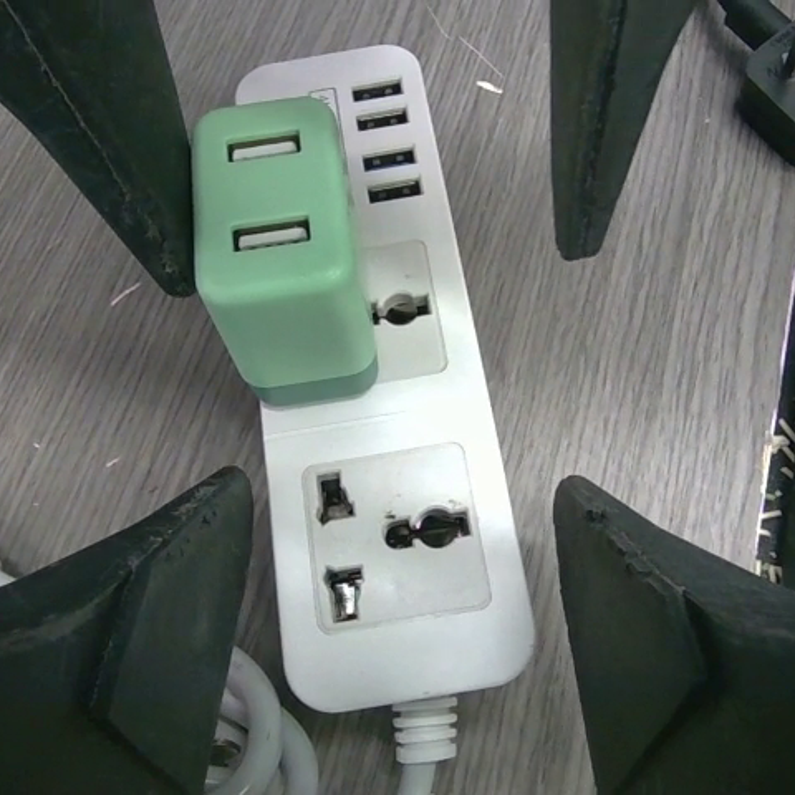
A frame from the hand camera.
Prompt: Moving the pale green USB plug only sideways to close the gap with the white power strip, does it go left or right?
Response: right

Prompt: Suppose the white power strip gets towed away from the pale green USB plug. Which side of the white power strip is at the front, left or right?
Response: right

